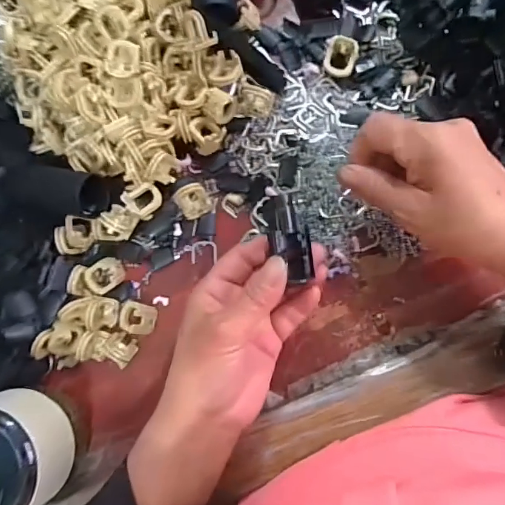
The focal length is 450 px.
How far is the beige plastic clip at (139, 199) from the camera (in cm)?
32.4
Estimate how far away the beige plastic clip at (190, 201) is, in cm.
32.9
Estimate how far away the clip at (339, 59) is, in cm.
32.4
